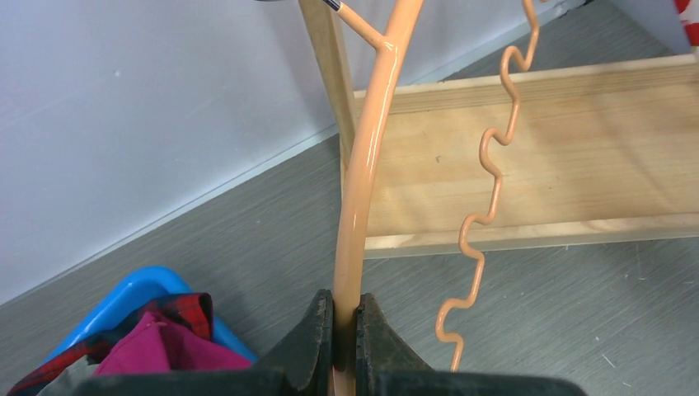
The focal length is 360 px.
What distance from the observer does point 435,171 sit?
476 mm

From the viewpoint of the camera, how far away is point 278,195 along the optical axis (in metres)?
0.51

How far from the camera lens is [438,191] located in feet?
1.53

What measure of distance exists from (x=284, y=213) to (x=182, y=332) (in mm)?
226

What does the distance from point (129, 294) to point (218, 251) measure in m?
0.16

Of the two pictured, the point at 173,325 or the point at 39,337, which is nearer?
the point at 173,325

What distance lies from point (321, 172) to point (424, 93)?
6.99 inches

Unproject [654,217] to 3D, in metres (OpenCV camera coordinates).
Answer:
(0.334, 0.018, 0.384)

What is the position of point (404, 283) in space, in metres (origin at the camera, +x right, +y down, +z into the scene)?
(0.071, 0.106, 0.455)

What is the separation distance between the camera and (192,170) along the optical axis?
50.9 centimetres

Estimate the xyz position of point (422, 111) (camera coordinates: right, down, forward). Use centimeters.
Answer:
(10.3, -12.4, 49.9)

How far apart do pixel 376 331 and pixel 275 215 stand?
42.6cm

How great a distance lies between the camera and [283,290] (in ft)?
1.55

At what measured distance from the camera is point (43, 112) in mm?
368

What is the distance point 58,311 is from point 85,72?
359 mm

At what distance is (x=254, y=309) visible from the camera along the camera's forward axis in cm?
47.0

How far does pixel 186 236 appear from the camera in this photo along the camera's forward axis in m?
0.51

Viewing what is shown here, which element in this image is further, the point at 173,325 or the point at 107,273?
the point at 107,273

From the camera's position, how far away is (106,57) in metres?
0.36

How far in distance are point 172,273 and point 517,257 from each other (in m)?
0.40
